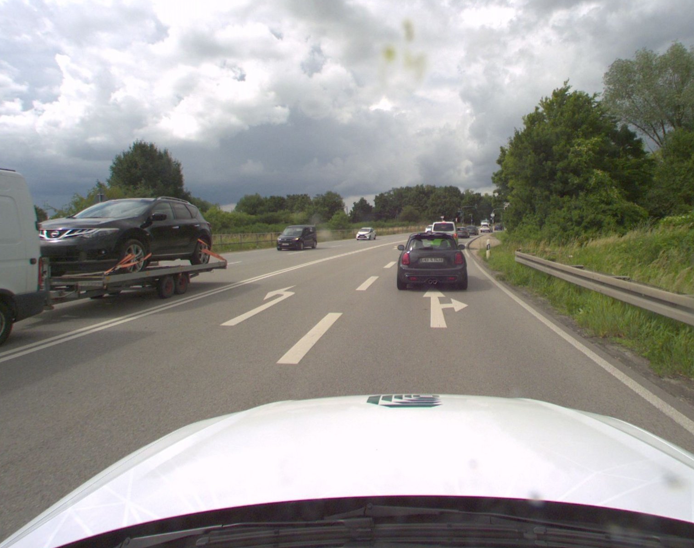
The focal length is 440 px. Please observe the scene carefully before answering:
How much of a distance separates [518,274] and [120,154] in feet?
186

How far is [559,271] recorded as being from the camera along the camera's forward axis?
884cm

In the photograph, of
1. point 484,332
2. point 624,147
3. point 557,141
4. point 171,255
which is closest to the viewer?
point 484,332

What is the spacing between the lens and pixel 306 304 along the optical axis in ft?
30.2

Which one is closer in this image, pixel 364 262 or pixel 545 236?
pixel 364 262

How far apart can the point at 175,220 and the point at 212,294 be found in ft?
6.26

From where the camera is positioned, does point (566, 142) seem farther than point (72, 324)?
Yes

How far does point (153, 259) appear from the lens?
388 inches

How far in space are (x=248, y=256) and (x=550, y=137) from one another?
792 inches

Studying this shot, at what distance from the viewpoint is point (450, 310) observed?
8141 millimetres

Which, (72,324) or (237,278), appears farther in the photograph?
(237,278)

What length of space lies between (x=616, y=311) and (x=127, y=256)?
29.4 ft

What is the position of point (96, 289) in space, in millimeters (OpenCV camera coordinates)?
(-4674, 245, 9110)

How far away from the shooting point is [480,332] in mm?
6463

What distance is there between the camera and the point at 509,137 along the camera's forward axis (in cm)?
2770

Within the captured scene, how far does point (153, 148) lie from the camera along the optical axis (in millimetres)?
59078

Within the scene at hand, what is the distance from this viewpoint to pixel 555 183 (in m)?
25.3

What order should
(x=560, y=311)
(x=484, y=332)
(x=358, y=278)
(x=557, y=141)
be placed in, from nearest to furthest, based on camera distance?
(x=484, y=332) < (x=560, y=311) < (x=358, y=278) < (x=557, y=141)

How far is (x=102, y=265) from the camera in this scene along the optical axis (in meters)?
9.38

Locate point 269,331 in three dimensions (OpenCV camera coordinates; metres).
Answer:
(-1.10, 0.81, 6.85)

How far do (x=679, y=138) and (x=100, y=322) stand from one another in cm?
3015

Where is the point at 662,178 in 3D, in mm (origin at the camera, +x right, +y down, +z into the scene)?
(21413, -6297, 27255)

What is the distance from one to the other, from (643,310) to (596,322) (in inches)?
24.5
